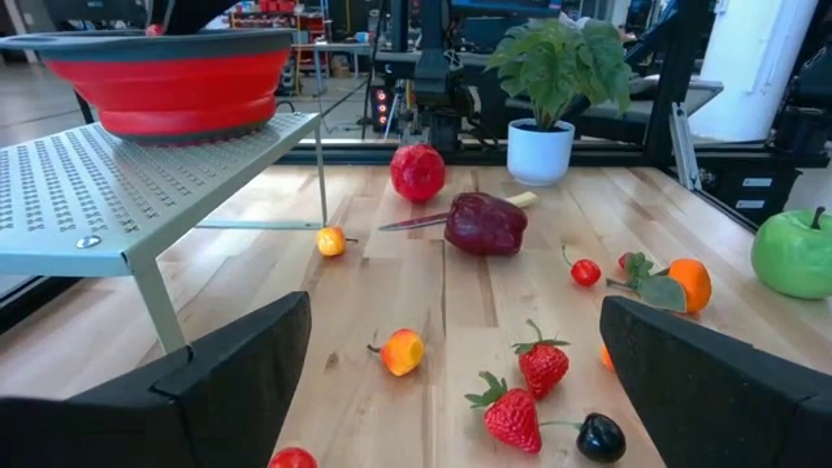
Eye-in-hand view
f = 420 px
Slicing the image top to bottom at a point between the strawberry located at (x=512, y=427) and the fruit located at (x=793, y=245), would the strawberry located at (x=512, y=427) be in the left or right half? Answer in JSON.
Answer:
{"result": "left"}
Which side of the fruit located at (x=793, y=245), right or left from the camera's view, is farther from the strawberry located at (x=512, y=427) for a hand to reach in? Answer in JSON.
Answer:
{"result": "right"}
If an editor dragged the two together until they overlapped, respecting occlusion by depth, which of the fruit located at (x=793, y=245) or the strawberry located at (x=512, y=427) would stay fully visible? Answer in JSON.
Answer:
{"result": "the strawberry"}
